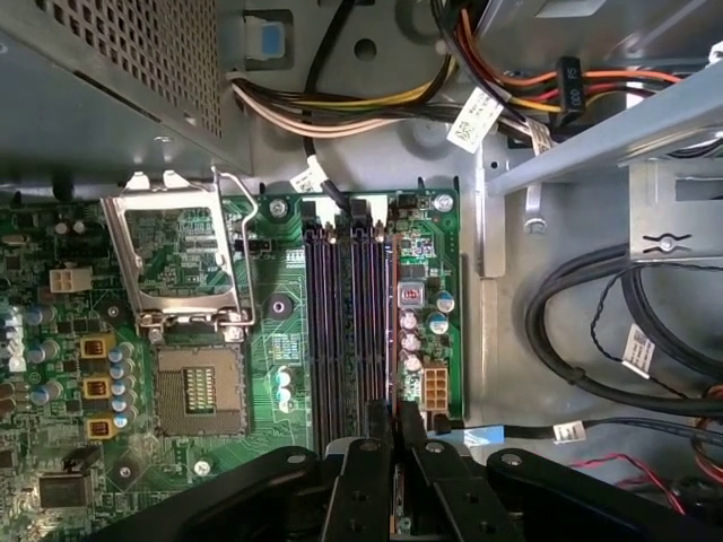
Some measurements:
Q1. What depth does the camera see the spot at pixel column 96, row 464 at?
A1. ~0.203 m

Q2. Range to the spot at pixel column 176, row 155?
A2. ~0.146 m

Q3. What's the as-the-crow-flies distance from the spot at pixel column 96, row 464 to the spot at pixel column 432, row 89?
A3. ~0.224 m

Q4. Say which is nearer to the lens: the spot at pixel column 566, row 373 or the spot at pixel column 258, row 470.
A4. the spot at pixel column 258, row 470

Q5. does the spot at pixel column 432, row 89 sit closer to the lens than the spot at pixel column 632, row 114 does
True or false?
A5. false

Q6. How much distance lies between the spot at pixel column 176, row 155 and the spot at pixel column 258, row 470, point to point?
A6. ~0.103 m

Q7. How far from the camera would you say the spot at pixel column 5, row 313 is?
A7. ~0.199 m

